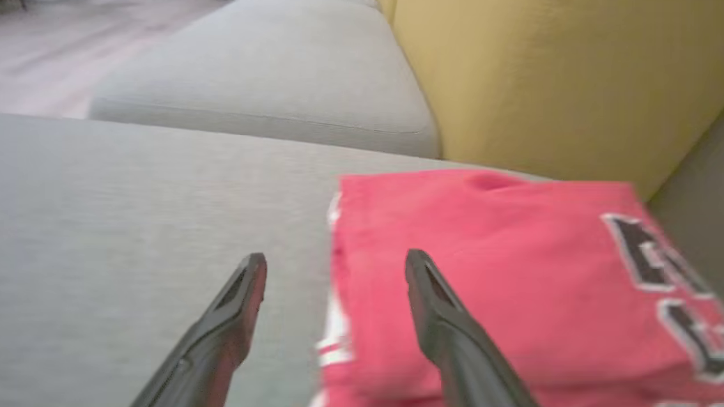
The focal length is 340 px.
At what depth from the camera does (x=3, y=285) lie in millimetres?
156

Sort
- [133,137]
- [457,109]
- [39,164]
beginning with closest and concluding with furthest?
[39,164] → [133,137] → [457,109]

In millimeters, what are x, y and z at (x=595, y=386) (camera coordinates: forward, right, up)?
(137, 94, -73)

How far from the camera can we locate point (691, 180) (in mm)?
500

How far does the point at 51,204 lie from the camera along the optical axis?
209mm

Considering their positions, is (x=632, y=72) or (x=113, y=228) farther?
(x=632, y=72)

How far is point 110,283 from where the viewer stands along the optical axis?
0.169m

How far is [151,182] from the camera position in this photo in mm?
247

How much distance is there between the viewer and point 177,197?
236 mm

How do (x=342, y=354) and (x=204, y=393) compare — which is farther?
(x=342, y=354)

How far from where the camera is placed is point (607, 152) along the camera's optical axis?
1.627 feet

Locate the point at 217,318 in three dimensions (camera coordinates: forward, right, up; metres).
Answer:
(0.075, -0.033, -0.027)

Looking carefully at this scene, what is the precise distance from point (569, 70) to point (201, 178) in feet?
1.395

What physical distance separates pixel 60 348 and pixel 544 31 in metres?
0.513

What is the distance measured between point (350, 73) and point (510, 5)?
0.268 m

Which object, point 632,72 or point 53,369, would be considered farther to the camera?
point 632,72

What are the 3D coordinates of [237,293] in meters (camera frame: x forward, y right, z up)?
(0.085, -0.032, -0.023)

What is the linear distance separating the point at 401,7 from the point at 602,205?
48.99 inches

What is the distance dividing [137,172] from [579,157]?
0.532m

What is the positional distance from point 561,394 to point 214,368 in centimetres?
14.1

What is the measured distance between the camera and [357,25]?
0.974 meters

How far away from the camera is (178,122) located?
0.477 m

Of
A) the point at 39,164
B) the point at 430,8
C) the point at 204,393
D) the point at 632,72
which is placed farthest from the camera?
the point at 430,8
